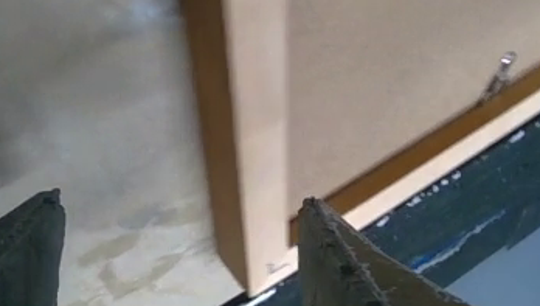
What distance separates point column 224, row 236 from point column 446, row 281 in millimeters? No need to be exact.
About 231 mm.
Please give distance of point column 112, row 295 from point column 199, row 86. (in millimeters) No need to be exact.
About 78 mm.
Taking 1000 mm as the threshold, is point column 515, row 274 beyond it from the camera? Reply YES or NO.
NO.
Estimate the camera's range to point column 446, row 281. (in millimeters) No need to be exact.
About 405 mm.
